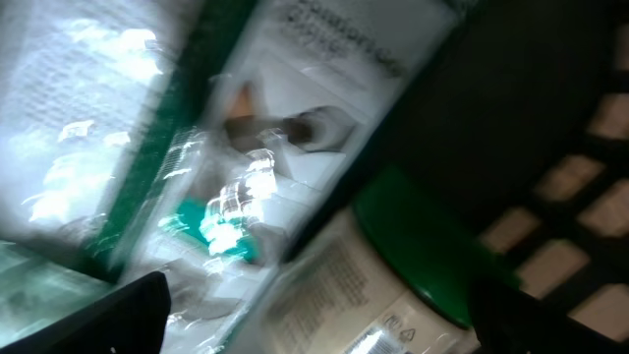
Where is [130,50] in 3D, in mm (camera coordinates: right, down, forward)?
(-67, -45, 113)

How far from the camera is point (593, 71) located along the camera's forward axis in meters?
0.127

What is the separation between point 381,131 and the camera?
0.134m

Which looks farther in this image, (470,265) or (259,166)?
(259,166)

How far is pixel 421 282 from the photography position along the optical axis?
102 mm

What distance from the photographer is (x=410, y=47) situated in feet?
0.389

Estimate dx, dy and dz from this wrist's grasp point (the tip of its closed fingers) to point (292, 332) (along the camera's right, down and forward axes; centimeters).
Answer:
(-0.8, 2.4, 2.2)

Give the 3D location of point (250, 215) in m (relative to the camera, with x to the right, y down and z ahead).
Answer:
(-0.029, 0.017, 0.140)

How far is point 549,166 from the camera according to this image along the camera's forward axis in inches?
5.41

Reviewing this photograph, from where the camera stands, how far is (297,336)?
0.379 feet

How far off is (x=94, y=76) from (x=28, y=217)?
0.240 ft

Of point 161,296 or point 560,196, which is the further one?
point 560,196

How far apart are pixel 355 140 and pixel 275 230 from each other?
5.4 centimetres

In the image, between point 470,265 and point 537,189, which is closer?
point 470,265

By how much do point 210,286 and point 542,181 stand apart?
0.159 m

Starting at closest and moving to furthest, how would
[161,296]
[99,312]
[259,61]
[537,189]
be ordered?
[99,312]
[161,296]
[259,61]
[537,189]

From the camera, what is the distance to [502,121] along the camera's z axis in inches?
5.33

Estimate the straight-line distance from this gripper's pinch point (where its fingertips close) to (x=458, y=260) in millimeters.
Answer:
49

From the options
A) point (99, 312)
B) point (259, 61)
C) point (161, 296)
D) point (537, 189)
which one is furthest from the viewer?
point (537, 189)

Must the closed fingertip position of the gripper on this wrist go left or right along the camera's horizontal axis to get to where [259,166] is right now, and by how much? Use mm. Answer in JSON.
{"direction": "left", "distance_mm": 22}

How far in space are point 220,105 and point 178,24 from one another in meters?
0.031

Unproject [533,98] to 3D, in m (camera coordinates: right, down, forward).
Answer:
(0.090, -0.033, 0.132)

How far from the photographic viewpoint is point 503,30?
121 millimetres

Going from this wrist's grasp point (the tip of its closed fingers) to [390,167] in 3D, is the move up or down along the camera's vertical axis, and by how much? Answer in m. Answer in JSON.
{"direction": "up", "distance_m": 0.038}

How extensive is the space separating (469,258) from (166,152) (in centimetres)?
11.9

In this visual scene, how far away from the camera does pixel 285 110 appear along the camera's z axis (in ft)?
0.404

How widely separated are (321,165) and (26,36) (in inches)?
4.54
